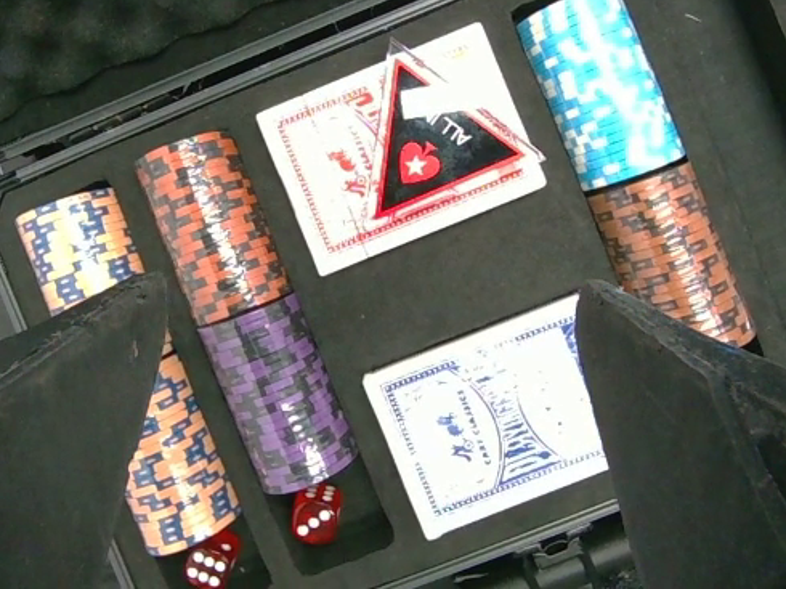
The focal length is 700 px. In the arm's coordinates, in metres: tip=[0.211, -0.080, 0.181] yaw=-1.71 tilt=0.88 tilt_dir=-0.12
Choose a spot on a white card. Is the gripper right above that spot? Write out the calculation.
White card: at (483, 403)
Spot straight below the gripper: (380, 258)
Gap right in the image ≈ 0.039 m
Gap up in the image ≈ -0.052 m
Image right, in the arm's axes = (cos(yaw), sin(yaw)) = (cos(-1.71), sin(-1.71)) = (-0.139, -0.990)
Image up, in the arm's axes = (-sin(yaw), cos(yaw)) = (0.990, -0.139)
Move = gap right · image right + gap up · image up = 0.039 · (-0.139, -0.990) + (-0.052) · (0.990, -0.139) = (-0.057, -0.031) m
New position = tip + move = (0.211, -0.080) + (-0.057, -0.031) = (0.154, -0.111) m
Length of the move = √((-0.057)² + (-0.031)²) = 0.065 m
Lined up (within 0.02 m)? 0.065 ≥ 0.02, so no
